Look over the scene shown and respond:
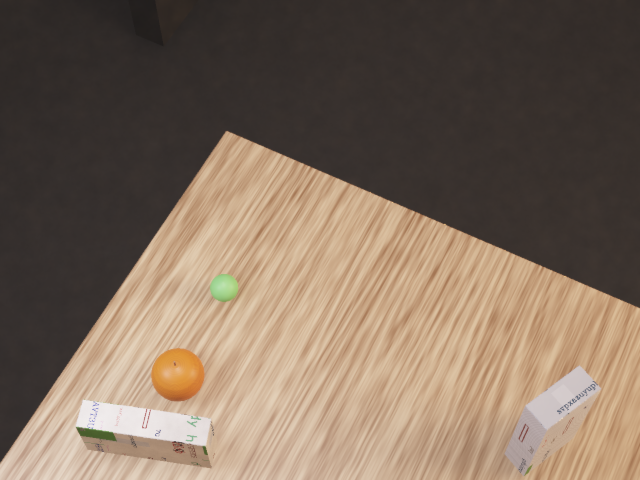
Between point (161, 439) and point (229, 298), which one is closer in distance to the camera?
point (161, 439)

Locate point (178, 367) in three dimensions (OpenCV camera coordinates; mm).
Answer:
(-186, 168, 1464)

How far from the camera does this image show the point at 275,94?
112.89 inches

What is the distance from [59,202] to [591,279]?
4.213 ft

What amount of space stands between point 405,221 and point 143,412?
0.492 m

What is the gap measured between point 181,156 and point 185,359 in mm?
1360

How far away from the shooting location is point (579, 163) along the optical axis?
9.057ft

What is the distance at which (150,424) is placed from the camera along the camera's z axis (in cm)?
140.2

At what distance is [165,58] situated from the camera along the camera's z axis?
292.6 centimetres

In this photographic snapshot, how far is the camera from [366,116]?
9.293 feet

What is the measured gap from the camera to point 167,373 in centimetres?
146.2

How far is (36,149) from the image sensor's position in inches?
109.54

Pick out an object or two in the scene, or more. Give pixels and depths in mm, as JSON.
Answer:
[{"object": "box", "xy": [147, 433], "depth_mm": 1396}]

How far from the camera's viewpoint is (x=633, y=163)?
2760 mm

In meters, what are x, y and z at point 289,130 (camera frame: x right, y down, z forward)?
(-0.077, -0.276, 2.811)

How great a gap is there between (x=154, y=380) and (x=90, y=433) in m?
0.111

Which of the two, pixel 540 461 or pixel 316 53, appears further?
pixel 316 53

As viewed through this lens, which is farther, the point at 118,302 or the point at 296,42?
the point at 296,42
